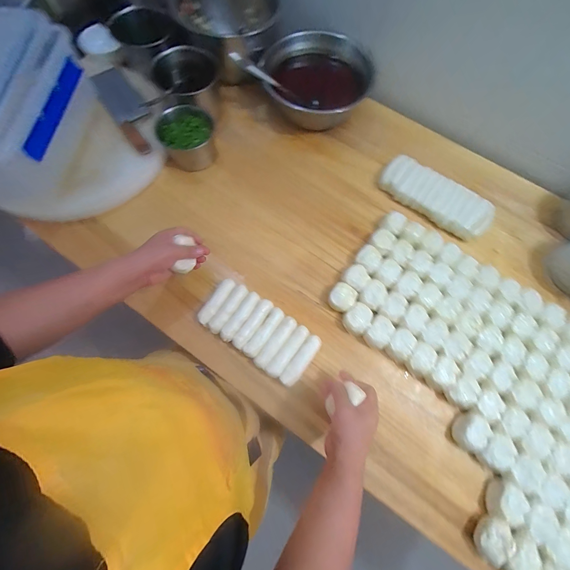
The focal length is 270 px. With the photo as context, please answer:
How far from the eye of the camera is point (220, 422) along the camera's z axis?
348 mm

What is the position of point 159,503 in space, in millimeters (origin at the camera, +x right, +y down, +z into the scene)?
(-100, 175, 212)

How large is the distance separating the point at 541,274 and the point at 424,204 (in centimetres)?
29.5

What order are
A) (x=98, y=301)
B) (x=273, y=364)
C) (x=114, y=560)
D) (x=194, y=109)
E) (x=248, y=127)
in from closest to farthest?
(x=114, y=560) < (x=98, y=301) < (x=273, y=364) < (x=194, y=109) < (x=248, y=127)

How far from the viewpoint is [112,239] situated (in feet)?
1.957

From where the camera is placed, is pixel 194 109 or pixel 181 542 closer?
pixel 181 542

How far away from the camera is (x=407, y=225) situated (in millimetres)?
584

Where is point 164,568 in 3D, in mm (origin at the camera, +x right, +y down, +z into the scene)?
(-85, 199, 187)

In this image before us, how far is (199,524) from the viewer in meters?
0.235

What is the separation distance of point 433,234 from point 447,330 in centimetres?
20.4

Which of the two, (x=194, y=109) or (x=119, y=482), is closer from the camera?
(x=119, y=482)

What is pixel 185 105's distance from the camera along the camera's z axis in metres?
0.605

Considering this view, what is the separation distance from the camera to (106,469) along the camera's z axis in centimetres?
20.8

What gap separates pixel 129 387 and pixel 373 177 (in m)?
0.641

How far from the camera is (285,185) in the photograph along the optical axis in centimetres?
63.0

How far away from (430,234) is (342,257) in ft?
0.622

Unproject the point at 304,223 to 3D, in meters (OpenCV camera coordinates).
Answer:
(0.046, -0.141, 0.611)

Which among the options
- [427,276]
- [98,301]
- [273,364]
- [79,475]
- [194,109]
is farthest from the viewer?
[194,109]

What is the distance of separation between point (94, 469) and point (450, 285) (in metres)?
0.604

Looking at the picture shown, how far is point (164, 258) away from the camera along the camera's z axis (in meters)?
0.448

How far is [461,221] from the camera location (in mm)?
573

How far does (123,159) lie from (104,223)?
147mm

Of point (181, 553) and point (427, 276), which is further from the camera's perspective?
point (427, 276)
